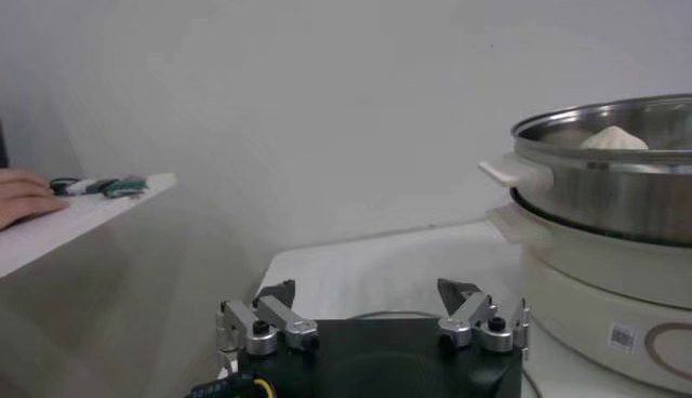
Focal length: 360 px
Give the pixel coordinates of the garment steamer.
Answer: I'd need a view that shows the garment steamer, and this one doesn't.
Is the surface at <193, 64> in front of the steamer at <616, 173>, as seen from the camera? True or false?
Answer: false
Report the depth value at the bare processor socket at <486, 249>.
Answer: I don't see any bare processor socket in this image.
